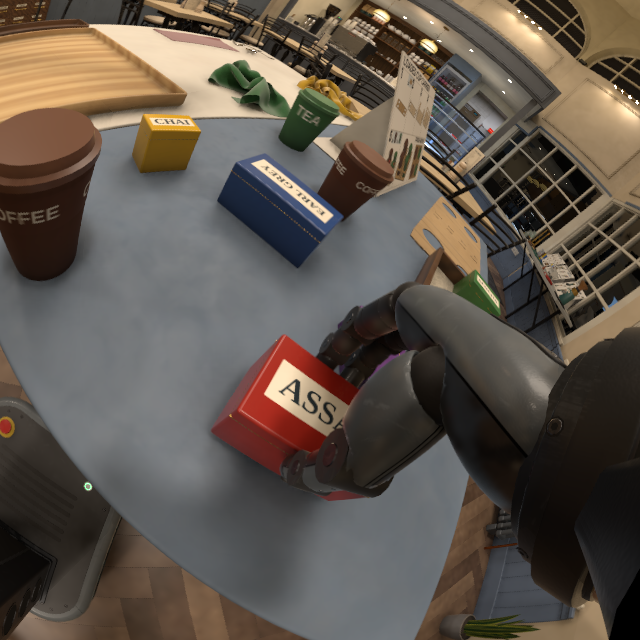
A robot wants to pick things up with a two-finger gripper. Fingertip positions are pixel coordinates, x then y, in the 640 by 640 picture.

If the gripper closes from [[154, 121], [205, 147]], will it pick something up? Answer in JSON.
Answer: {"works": false, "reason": "slips"}

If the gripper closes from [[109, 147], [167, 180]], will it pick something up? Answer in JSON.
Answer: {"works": false, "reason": "misses"}

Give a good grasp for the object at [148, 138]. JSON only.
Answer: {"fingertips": [[136, 132], [192, 160]]}

